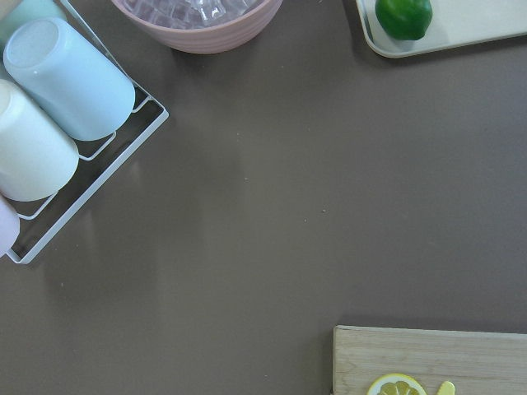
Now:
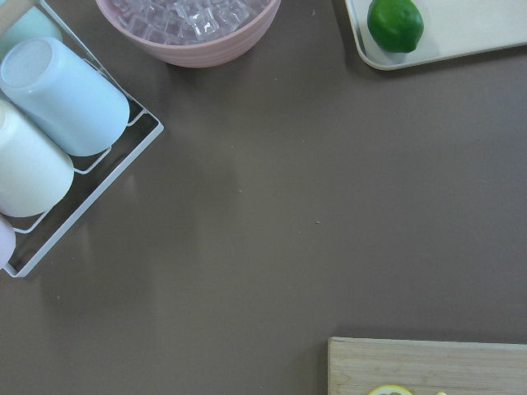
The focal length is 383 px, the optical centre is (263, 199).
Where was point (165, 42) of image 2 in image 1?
[172, 26]
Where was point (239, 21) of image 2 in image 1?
[246, 6]
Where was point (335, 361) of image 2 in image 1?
[341, 349]
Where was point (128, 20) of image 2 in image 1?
[133, 5]
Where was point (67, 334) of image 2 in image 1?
[70, 321]
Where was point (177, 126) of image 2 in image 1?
[182, 113]
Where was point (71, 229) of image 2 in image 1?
[75, 216]
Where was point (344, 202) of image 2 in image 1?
[351, 191]
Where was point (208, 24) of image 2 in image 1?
[216, 9]
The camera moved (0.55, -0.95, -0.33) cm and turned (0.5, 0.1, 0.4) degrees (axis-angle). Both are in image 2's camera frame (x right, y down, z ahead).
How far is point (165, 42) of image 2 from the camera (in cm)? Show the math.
Same point in image 1: (172, 26)
Lens distortion: small
With the camera's turn undone = (172, 26) rotated by (-0.5, -0.1, -0.4) degrees = (170, 31)
Parallax in y = 31 - 42 = -11 px
Pixels from centre = 31 - 199 = -168 px
Depth = (focal length × move down - pixels from centre × move ahead) / parallax = (383 × (-0.95) - (-168) × (-0.33)) / (-11) = (-363.85 - 55.44) / (-11) = -419.29 / (-11) = 38.1 cm
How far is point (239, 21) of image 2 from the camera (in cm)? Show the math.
Same point in image 1: (246, 6)
Lens distortion: small
With the camera's turn undone = (246, 6) rotated by (-0.5, -0.1, -0.4) degrees = (244, 10)
Parallax in y = 10 - 21 = -11 px
Pixels from centre = 10 - 199 = -189 px
Depth = (focal length × move down - pixels from centre × move ahead) / parallax = (383 × (-0.95) - (-189) × (-0.33)) / (-11) = (-363.85 - 62.37) / (-11) = -426.22 / (-11) = 38.7 cm
